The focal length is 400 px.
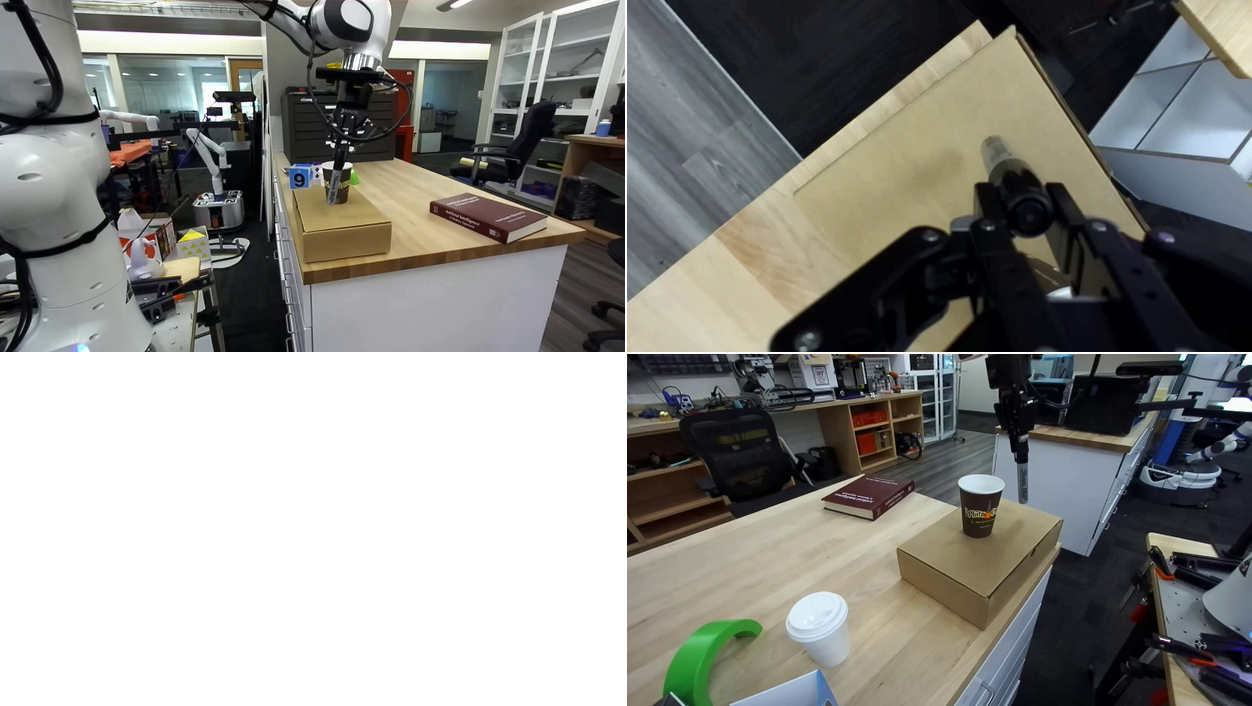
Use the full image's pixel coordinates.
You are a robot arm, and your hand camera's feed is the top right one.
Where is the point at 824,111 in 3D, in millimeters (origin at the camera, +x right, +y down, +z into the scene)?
(-343, -193, 1198)

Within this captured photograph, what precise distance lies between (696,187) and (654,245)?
214 millimetres

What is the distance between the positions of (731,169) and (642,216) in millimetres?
285

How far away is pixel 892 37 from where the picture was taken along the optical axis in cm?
118.9

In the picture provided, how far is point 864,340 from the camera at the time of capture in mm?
85

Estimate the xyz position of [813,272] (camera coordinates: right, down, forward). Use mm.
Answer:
(-122, 94, 392)

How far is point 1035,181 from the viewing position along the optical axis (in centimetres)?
16.1

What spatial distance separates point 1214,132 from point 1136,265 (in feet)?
3.03

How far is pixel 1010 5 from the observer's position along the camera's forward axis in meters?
1.21

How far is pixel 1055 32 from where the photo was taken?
4.079 ft

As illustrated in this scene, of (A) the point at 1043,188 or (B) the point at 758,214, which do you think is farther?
(B) the point at 758,214

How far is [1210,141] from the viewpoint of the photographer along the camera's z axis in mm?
828

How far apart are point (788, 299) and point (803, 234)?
66 mm

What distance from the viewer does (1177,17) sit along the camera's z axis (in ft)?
4.19

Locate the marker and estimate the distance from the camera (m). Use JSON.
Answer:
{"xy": [998, 156], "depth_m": 0.202}

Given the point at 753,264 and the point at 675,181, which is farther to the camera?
the point at 675,181

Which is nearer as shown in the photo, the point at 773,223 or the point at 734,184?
the point at 773,223

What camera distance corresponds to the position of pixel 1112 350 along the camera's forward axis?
0.267 feet
